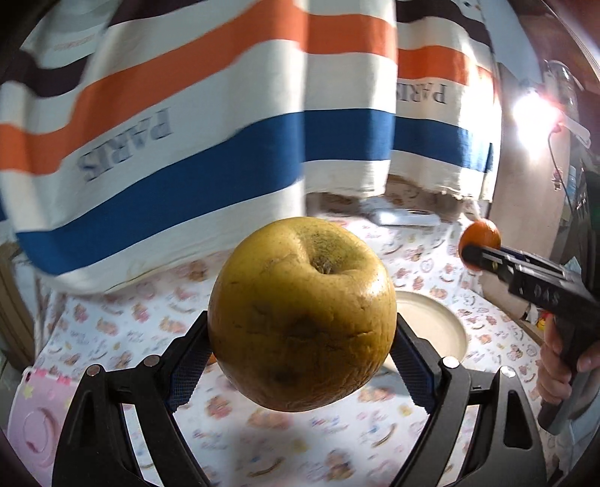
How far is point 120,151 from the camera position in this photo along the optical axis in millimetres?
186

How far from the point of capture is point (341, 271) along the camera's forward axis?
8.4cm

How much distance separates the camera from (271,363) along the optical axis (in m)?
0.069

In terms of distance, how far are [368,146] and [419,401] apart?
0.842 feet

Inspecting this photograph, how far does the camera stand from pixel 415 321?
0.346 m

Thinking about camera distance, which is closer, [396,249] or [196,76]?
[196,76]

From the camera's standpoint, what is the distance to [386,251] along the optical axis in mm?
387

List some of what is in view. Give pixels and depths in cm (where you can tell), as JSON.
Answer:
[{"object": "big yellow pomelo", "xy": [302, 315], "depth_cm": 6.9}, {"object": "plate", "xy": [431, 322], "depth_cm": 34.2}, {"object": "pink tablet case", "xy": [34, 423]}, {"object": "orange", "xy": [480, 240], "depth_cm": 15.9}]

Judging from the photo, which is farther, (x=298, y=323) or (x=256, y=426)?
(x=256, y=426)

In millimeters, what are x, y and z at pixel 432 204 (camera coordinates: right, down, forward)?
(305, -104, 455)

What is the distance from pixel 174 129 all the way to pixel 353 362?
0.254 metres

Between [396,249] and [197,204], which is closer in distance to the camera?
[197,204]

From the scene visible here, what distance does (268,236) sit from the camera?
8.7 centimetres

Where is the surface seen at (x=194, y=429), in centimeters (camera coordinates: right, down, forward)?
(-11.6, 19.9, 17.8)

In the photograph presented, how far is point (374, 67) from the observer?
0.653 ft

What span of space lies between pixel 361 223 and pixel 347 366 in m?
0.317

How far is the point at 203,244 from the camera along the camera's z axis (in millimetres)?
240

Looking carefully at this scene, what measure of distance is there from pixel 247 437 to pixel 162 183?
28.9 centimetres
